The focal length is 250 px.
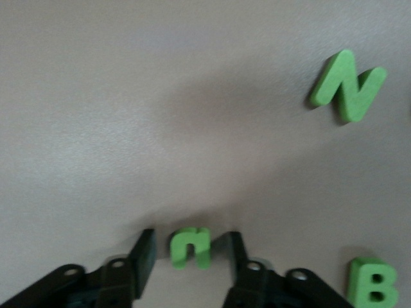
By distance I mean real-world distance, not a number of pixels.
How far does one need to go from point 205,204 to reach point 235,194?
0.74 inches

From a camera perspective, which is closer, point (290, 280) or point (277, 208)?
point (290, 280)

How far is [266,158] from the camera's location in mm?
146

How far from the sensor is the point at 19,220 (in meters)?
0.151

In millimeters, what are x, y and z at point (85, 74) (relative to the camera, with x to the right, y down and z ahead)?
(-69, -46, 139)

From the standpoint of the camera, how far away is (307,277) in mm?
105

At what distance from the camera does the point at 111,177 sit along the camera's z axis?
14.7cm

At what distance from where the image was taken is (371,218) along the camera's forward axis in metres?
0.151

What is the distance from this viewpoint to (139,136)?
5.66 inches

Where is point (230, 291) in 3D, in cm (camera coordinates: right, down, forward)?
(0.8, 4.9, 9.0)

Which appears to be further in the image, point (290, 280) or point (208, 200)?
point (208, 200)

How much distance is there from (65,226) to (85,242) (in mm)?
15

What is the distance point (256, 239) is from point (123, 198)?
8.5cm

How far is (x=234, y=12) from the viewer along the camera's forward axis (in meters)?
0.135

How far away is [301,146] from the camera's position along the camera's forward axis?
0.145 m

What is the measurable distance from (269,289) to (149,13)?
0.150 metres
